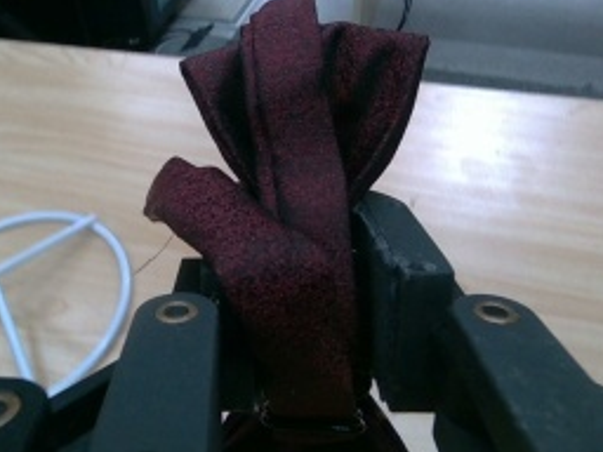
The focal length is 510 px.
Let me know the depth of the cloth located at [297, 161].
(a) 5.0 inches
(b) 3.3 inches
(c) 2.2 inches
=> b
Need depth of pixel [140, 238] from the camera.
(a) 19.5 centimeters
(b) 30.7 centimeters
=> b
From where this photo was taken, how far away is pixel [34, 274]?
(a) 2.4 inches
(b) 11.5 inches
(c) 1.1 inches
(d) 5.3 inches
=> b
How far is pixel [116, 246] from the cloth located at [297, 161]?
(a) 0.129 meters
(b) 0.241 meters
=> b
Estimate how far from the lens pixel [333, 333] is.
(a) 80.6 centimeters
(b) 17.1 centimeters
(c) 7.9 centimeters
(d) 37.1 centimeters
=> c
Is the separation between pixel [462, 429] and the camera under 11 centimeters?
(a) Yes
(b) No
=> a
